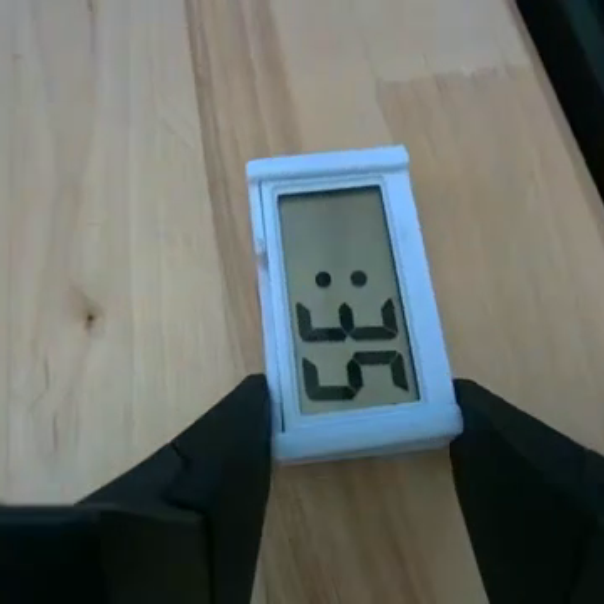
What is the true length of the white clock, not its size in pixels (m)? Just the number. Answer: 0.057
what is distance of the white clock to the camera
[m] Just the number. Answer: 0.096
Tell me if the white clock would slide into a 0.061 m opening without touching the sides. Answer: yep
